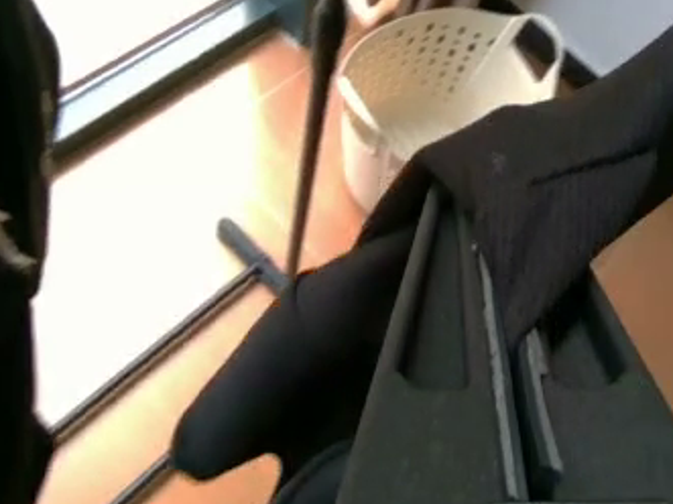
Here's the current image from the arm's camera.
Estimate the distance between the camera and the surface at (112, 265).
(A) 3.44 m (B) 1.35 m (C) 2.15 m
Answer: B
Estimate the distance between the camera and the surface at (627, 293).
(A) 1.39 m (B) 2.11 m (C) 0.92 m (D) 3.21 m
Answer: A
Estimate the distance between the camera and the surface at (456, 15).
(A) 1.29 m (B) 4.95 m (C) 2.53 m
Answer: A
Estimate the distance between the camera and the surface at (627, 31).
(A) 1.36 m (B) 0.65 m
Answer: A
